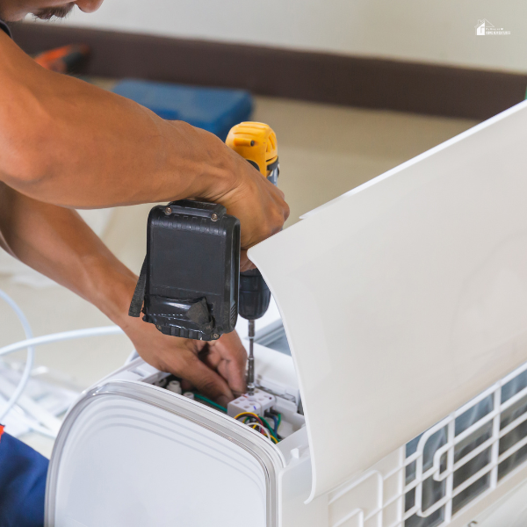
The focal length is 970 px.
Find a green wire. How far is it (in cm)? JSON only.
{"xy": [210, 402], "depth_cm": 100.3}
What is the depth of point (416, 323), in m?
0.808
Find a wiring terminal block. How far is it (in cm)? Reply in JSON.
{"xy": [251, 403], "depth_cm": 96.0}
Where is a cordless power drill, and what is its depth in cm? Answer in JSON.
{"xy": [205, 259], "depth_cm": 80.4}
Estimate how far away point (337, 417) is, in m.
0.776
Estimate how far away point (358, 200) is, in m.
0.792
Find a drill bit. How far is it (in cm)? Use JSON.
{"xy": [250, 360], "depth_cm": 98.9}
